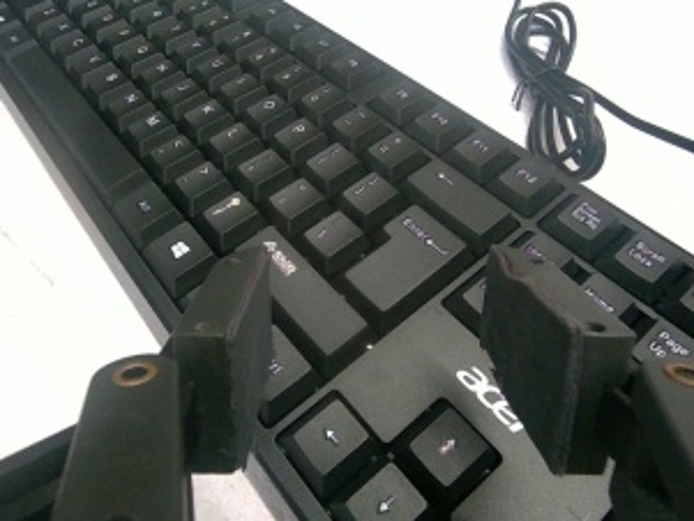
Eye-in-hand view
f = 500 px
Find the distance between the point at (662, 31) and the camera. In cm, please.
25.1
Which is farther away in this picture, the point at (376, 169) or the point at (425, 33)?
point at (425, 33)
Which is closest to the camera between the point at (347, 233) and the point at (635, 494)?
point at (635, 494)
What is the depth value of the point at (123, 130)? In cm, please.
18.7
How far does the camera sit from the point at (88, 349)? In cm, please.
15.2
Measure the straight-line distance from the point at (347, 233) to the point at (376, 169). In cm, please.
3.1
